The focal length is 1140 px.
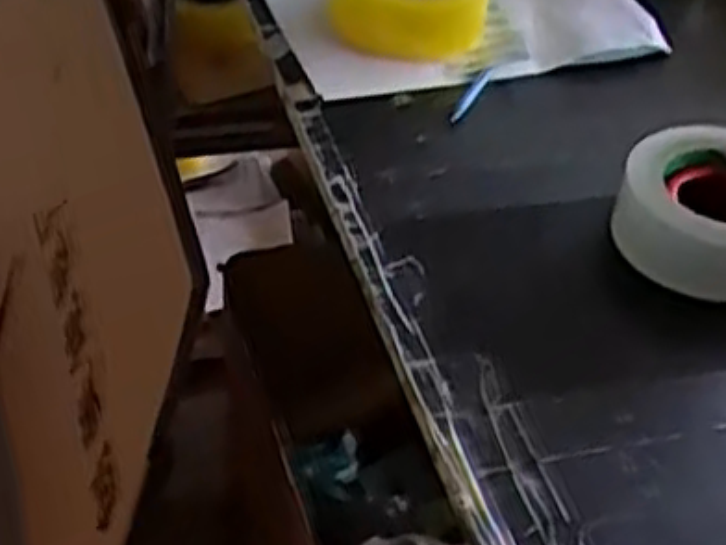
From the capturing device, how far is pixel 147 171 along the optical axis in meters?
1.605

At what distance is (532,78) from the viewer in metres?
0.877

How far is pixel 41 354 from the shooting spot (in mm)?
1586

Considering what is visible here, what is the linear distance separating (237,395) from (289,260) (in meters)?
0.204

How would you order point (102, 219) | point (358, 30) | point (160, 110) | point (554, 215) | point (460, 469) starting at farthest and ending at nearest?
point (102, 219) → point (160, 110) → point (358, 30) → point (554, 215) → point (460, 469)

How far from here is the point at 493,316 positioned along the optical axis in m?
0.674

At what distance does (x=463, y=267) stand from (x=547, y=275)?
5.1 cm

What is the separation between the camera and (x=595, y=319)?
0.683m

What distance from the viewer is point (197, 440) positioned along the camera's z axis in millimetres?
1460

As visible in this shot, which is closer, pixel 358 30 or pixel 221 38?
pixel 358 30

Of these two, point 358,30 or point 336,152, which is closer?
point 336,152

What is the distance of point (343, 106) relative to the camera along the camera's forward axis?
0.832m

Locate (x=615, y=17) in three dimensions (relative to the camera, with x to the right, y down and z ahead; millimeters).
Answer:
(205, -206, 936)

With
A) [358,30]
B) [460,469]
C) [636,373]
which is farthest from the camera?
[358,30]

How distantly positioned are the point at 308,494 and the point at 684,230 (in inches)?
31.56

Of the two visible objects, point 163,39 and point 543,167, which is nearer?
point 543,167

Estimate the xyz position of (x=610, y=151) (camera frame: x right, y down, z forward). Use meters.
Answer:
(0.174, -0.085, 0.810)

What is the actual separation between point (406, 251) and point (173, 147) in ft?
1.627

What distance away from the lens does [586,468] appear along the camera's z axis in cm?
60.4

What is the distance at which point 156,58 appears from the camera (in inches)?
45.75

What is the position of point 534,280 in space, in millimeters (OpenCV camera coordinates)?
(104, 5, 699)

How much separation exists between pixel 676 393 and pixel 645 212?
0.134 meters

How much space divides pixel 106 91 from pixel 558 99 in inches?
34.65
